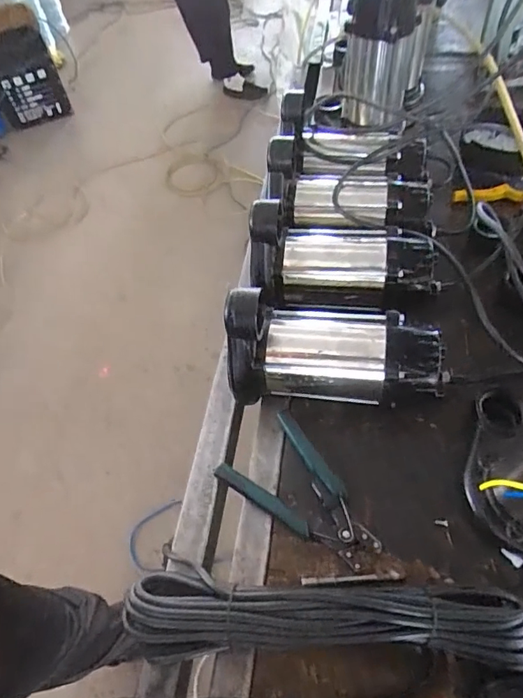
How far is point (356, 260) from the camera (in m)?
0.567
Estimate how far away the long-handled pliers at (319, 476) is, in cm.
51.0
